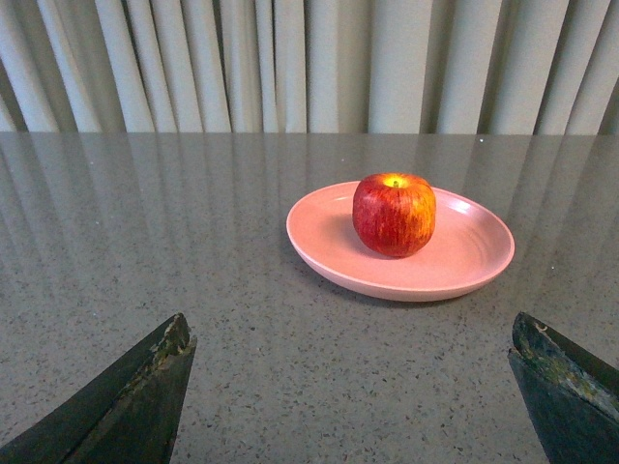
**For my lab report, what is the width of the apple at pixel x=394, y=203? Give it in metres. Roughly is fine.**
0.07 metres

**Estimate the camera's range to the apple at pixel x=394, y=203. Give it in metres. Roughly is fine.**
0.29 metres

